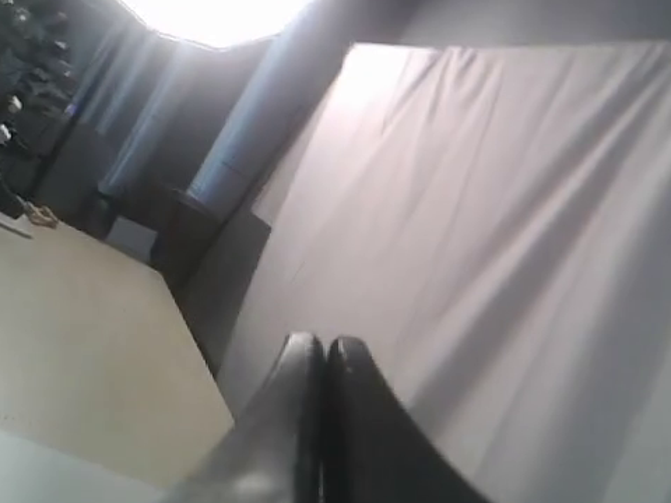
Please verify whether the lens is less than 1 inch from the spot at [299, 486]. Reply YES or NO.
NO
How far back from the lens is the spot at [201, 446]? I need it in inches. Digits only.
41.7
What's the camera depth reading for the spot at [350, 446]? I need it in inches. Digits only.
3.3
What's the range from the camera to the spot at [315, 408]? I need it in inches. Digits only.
3.7
